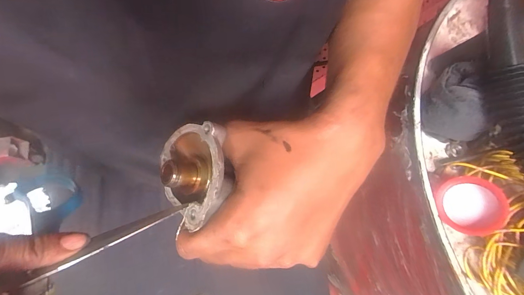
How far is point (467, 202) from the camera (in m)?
0.226
